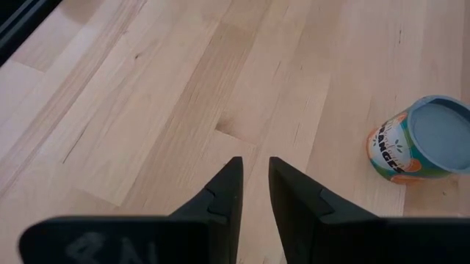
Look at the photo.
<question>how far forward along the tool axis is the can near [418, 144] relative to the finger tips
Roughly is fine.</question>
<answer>Around 3 inches to go.</answer>
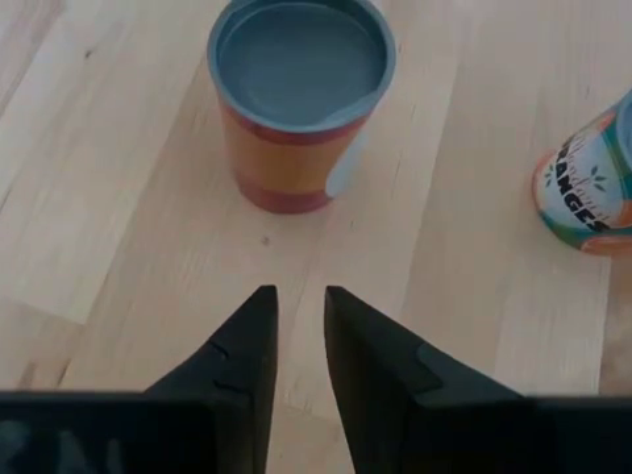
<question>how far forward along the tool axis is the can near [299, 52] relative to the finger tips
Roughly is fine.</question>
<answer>Around 3 inches to go.</answer>
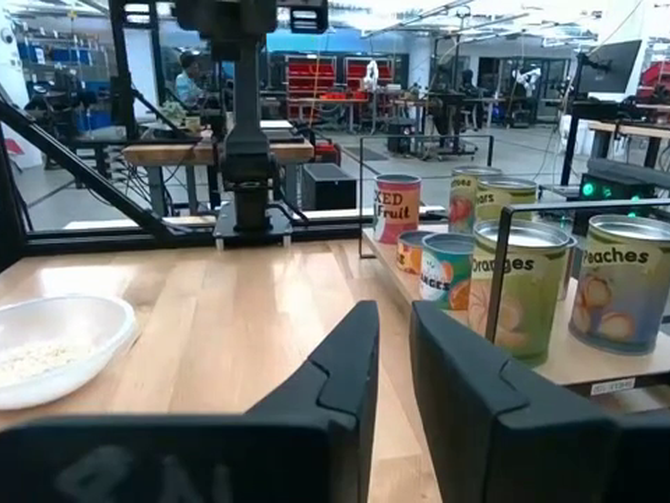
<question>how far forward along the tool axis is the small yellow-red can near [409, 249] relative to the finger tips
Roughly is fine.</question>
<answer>Around 15 inches to go.</answer>
